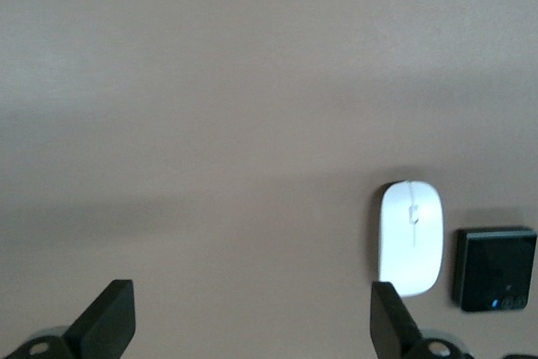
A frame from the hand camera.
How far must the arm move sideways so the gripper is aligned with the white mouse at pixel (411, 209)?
13 cm to the right
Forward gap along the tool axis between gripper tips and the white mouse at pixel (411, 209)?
20 cm
